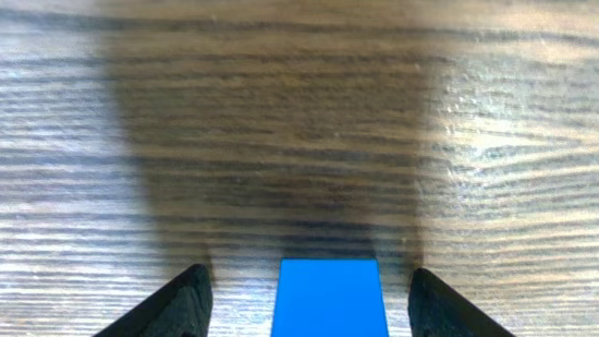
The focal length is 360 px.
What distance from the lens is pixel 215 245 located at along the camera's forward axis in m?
0.094

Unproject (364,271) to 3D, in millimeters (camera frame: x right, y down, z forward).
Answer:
(16, 26, 89)

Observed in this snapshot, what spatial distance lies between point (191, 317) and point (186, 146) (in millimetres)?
37

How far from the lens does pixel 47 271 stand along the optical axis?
0.102m

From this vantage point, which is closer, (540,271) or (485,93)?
(485,93)

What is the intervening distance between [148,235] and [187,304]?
2.5cm

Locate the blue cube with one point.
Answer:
[328, 309]

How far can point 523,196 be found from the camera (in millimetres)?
82

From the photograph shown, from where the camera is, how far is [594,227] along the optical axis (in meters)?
0.086

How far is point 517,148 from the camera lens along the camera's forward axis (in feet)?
0.251

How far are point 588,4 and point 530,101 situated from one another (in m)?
0.019

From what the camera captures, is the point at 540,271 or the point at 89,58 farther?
the point at 540,271

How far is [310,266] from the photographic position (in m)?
0.091

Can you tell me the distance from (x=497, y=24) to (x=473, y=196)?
38mm

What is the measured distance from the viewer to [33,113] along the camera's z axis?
0.078m

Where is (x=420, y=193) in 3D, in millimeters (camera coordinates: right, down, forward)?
(29, 6, 83)

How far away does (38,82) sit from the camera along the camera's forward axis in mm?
74
